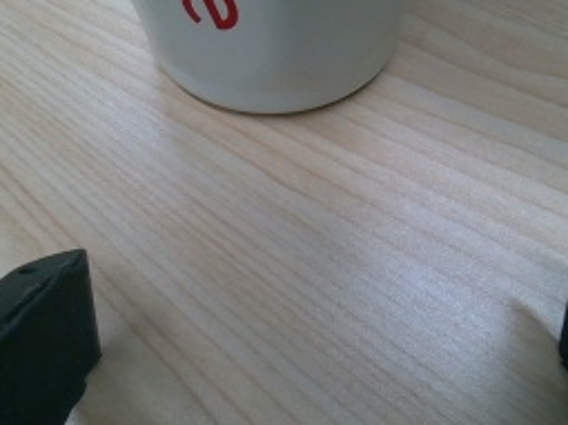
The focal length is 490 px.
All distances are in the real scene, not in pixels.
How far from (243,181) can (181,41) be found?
0.107 ft

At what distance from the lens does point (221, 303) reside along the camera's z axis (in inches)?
3.82

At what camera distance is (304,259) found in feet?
0.333

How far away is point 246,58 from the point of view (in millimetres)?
102

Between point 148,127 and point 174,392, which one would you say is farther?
point 148,127

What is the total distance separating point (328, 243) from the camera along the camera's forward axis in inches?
4.08

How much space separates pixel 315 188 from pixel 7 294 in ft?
0.216

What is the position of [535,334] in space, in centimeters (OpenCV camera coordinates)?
(4.9, 2.4, 9.4)

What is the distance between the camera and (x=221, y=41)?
9.9 cm

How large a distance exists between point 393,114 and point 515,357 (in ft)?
0.203

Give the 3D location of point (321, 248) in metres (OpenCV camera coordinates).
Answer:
(0.008, 0.008, 0.103)

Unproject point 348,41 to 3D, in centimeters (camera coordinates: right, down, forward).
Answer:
(1.4, -3.6, 10.3)

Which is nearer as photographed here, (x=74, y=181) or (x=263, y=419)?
(x=263, y=419)

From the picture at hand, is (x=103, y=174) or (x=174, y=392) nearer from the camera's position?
(x=174, y=392)

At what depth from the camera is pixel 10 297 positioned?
0.208 feet

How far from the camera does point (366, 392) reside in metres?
0.089

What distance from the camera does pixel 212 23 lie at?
95 mm

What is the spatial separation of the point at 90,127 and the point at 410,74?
0.082 meters

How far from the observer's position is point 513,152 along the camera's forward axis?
4.52 inches

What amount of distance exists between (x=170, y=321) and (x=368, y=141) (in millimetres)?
61

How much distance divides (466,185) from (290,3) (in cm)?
5.6
